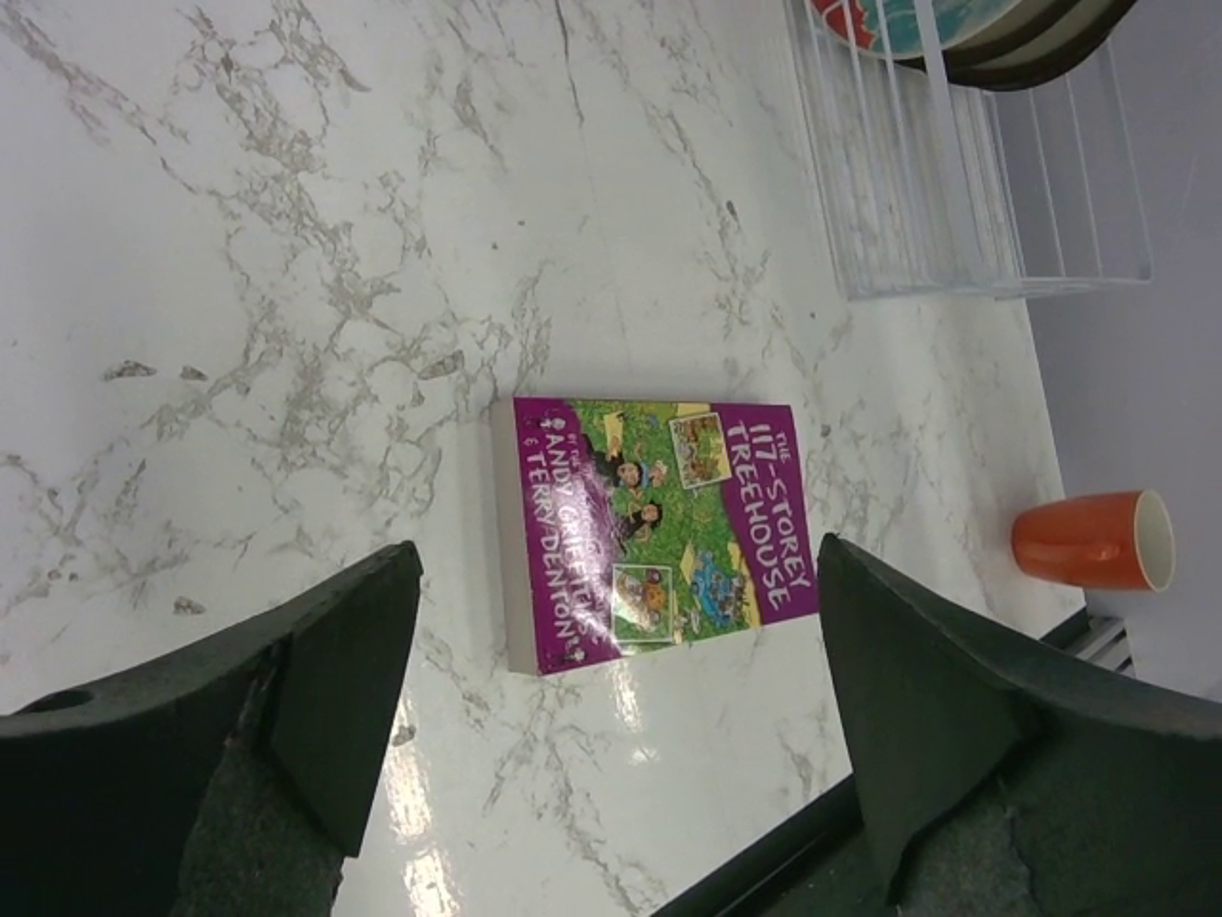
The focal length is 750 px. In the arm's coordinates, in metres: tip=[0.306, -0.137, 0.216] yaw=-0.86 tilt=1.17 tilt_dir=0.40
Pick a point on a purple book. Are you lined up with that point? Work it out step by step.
Purple book: pixel (655, 533)
Where the gripper would land if lowered straight down: (335, 585)
Offset right in the picture ≈ 0.155 m
Offset up in the picture ≈ 0.028 m
Picture right, in the arm's axes = (cos(yaw), sin(yaw)) = (cos(-0.86), sin(-0.86)) = (0.652, -0.758)
Picture up, in the arm's axes = (-sin(yaw), cos(yaw)) = (0.758, 0.652)
Move = offset right × picture right + offset up × picture up = 0.155 × (0.652, -0.758) + 0.028 × (0.758, 0.652) = (0.122, -0.099) m
Goal = tip + move = (0.306, -0.137) + (0.122, -0.099) = (0.428, -0.236) m
Length of the move = √(0.122² + (-0.099)²) = 0.157 m
Lined up (within 0.02 m)? 0.157 ≥ 0.02, so no
